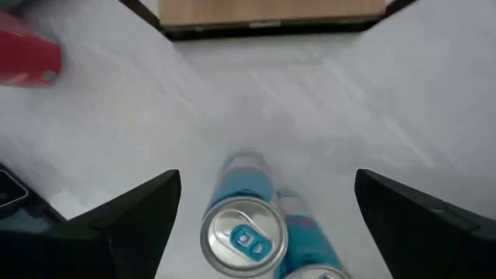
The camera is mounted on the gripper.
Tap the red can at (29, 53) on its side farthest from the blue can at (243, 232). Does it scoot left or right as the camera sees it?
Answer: right
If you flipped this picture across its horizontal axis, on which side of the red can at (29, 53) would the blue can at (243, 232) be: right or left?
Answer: right
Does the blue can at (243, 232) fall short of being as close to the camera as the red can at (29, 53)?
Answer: no
